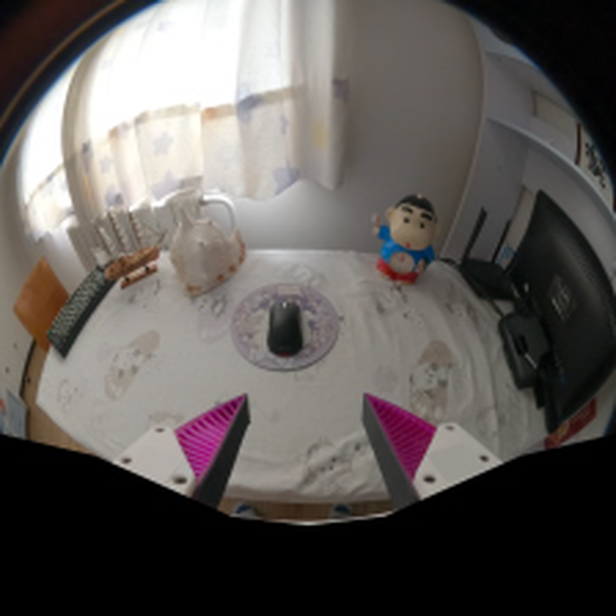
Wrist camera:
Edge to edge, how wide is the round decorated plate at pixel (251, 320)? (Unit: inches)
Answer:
Approximately 8.7 inches.
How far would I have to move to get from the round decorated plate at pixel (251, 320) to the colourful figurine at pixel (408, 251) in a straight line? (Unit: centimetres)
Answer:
Somewhere around 38.8 centimetres.
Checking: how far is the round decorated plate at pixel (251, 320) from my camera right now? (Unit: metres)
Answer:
Around 0.502 metres.
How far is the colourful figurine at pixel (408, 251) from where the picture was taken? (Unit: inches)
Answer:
I'd say 20.5 inches.
